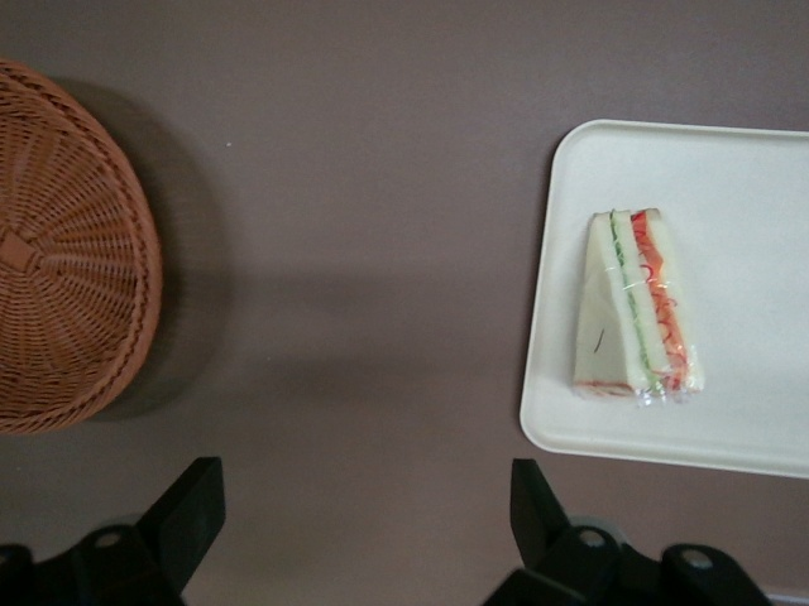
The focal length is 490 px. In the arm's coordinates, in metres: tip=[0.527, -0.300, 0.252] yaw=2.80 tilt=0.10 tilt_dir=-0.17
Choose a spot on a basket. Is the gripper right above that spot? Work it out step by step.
Basket: pixel (80, 249)
Spot straight below the gripper: (420, 317)
Offset right in the image ~ -0.280 m
Offset up in the image ~ 0.061 m
Image right, in the arm's axes = (cos(yaw), sin(yaw)) = (cos(2.80), sin(2.80)) = (-0.942, 0.335)
Image up, in the arm's axes = (-sin(yaw), cos(yaw)) = (-0.335, -0.942)
Move = offset right * image right + offset up * image up = -0.280 * (-0.942, 0.335) + 0.061 * (-0.335, -0.942) = (0.243, -0.151) m
Target = tip + move = (0.527, -0.300) + (0.243, -0.151) = (0.770, -0.451) m
Distance to move = sqrt(0.243**2 + (-0.151)**2) = 0.286 m
Lined up (within 0.02 m)? 0.286 >= 0.02, so no
